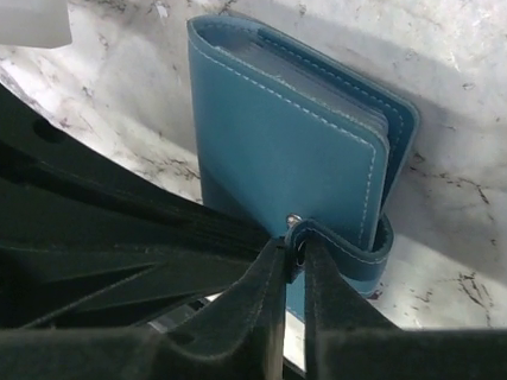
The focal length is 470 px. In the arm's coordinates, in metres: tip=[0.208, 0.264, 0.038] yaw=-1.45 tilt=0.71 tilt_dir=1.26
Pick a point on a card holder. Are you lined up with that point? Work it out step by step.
Card holder: pixel (305, 141)
Where the gripper would land if lowered vertically: (346, 209)
Error right in the image ≈ 0.002 m
Error up in the image ≈ 0.038 m
Image right, in the arm's axes = (cos(yaw), sin(yaw)) = (cos(-1.45), sin(-1.45)) = (0.121, -0.993)
Image up, in the arm's axes = (-sin(yaw), cos(yaw)) = (0.993, 0.121)
Move = error right * image right + error up * image up = 0.002 * (0.121, -0.993) + 0.038 * (0.993, 0.121) = (0.038, 0.003) m
New position = tip + move = (0.208, 0.264) + (0.038, 0.003) = (0.246, 0.267) m
Length of the move = sqrt(0.038^2 + 0.003^2) = 0.038 m
Lined up (within 0.02 m)? 0.038 >= 0.02, so no
